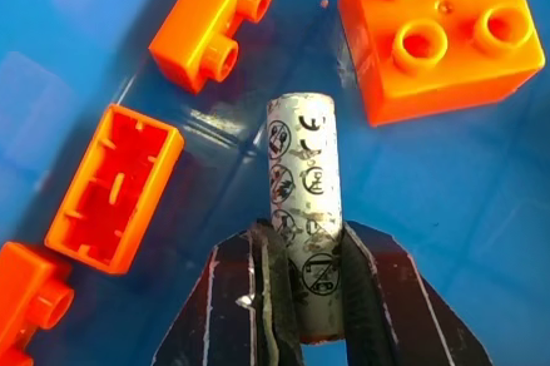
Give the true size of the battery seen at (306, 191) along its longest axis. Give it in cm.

The maximum extent of the battery seen at (306, 191) is roughly 5 centimetres.

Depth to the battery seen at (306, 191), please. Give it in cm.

The battery seen at (306, 191) appears at a camera distance of 9 centimetres.

